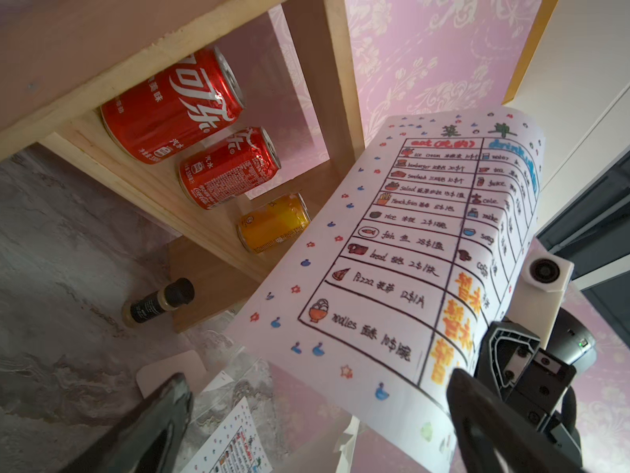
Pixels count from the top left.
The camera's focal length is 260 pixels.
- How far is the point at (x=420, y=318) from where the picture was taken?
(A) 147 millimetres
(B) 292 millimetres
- (A) 147 millimetres
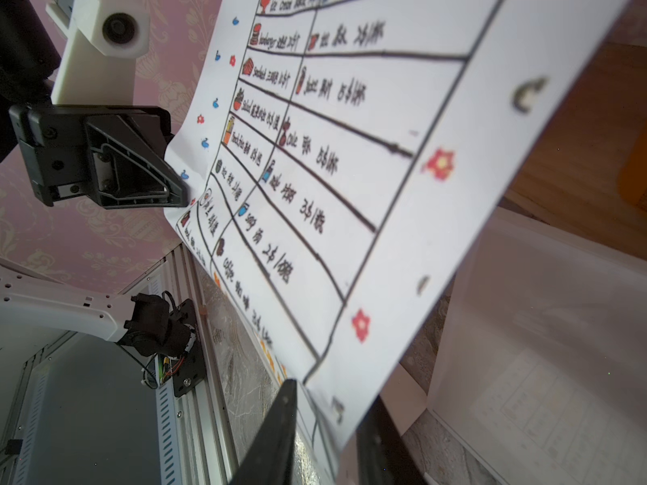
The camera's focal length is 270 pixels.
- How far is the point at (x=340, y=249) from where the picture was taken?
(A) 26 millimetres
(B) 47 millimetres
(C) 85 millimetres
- (C) 85 millimetres
